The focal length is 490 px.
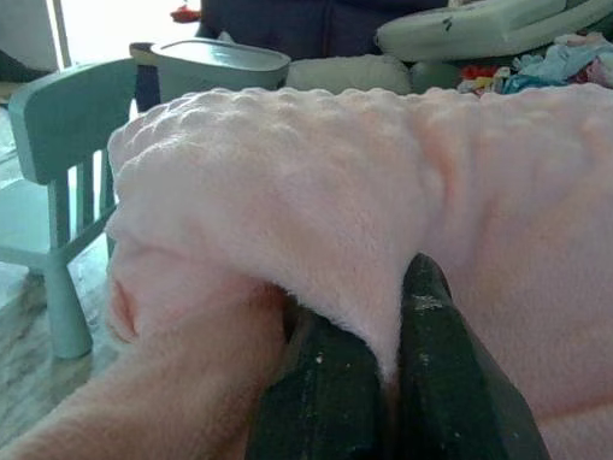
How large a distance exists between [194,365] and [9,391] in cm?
121.5

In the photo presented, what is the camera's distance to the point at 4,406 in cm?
104.3

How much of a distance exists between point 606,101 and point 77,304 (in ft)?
3.884

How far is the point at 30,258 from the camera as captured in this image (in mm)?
1049

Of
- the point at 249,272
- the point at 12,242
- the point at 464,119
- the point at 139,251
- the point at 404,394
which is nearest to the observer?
the point at 404,394

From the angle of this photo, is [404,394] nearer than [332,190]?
Yes

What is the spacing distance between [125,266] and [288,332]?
0.044 m

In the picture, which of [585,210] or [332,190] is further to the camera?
[585,210]

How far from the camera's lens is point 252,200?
0.084 metres

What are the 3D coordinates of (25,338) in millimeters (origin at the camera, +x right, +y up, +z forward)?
(-668, -261, 1204)

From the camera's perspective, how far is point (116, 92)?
1.091 metres

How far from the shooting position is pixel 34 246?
1.056m

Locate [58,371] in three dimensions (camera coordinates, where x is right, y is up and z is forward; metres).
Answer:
(-0.558, -0.320, 1.131)

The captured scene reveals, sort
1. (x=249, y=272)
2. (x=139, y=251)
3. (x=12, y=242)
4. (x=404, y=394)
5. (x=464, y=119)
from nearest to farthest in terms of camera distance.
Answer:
(x=404, y=394) < (x=249, y=272) < (x=139, y=251) < (x=464, y=119) < (x=12, y=242)

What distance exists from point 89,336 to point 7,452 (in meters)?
1.239

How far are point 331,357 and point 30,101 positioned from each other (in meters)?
0.936

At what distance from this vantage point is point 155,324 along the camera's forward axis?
9.5 centimetres

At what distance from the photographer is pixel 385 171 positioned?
9.7cm

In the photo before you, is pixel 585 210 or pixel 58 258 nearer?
pixel 585 210

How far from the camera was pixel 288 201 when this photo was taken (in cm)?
8.2

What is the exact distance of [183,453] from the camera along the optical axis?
0.223ft

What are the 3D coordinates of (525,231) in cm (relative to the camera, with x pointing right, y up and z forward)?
(4.9, 0.0, 10.7)

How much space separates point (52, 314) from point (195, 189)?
3.857ft
